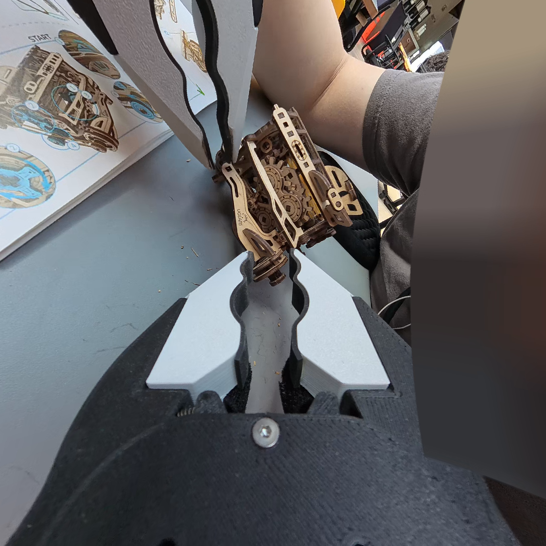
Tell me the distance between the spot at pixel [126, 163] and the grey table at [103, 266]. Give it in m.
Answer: 0.066 m or so.
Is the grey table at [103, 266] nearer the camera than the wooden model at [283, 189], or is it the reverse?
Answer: The grey table sits closer.
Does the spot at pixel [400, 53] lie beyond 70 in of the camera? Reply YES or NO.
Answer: YES.
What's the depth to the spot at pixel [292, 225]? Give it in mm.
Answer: I'd estimate 151 mm.
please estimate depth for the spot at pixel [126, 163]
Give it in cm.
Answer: It's about 14.1 cm away.
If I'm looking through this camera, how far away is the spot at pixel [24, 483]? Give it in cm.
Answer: About 8.5 cm from the camera.
